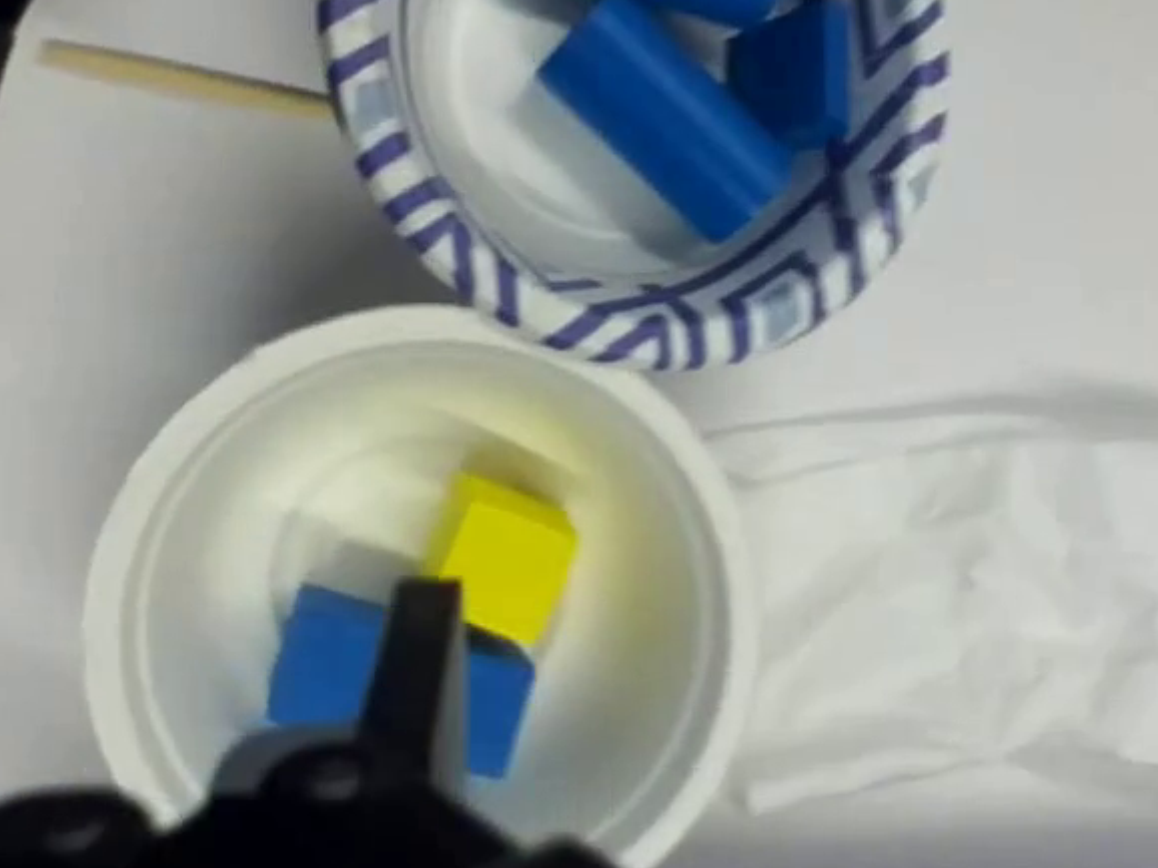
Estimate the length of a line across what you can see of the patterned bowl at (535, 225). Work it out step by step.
Real span ≈ 15.1 cm
Edge pixels: (325, 55), (946, 55)
Span in pixels = 946 - 325 = 621 px
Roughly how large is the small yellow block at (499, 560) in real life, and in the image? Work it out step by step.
Real span ≈ 3.7 cm
Edge pixels: (475, 626), (524, 494)
Span in pixels = √((524 - 475)² + (626 - 494)²) = 141 px
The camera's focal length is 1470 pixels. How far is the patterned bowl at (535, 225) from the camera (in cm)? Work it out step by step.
Depth = focal length × real span / span in pixels = 1470 × 15.1 / 621 = 35.7 cm
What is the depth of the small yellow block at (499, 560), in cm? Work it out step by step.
Depth = focal length × real span / span in pixels = 1470 × 3.7 / 141 = 38.6 cm
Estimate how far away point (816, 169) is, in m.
0.37
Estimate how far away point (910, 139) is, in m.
0.36
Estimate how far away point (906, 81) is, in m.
0.36
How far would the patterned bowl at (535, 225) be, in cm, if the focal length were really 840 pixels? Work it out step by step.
Depth = focal length × real span / span in pixels = 840 × 15.1 / 621 = 20.4 cm
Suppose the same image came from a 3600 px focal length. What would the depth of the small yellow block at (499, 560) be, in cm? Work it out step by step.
Depth = focal length × real span / span in pixels = 3600 × 3.7 / 141 = 94.5 cm
